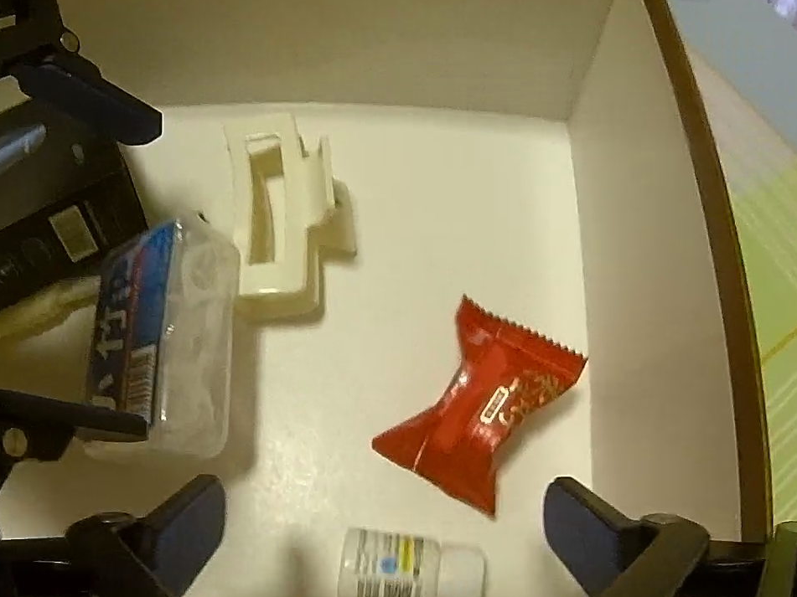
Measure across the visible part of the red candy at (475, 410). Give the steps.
True size ≈ 6.5 cm
Endpoints: (430, 482), (527, 328)
Size in pixels = √((527 - 430)² + (482 - 328)²) = 182 px
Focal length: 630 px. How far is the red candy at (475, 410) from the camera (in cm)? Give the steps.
Depth = focal length · true size / size in pixels = 630 · 6.5 / 182 = 22.5 cm
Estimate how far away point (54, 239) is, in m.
0.226
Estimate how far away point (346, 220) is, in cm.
26.5
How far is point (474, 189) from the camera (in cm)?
27.5
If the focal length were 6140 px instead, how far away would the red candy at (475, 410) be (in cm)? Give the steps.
Depth = focal length · true size / size in pixels = 6140 · 6.5 / 182 = 219.3 cm
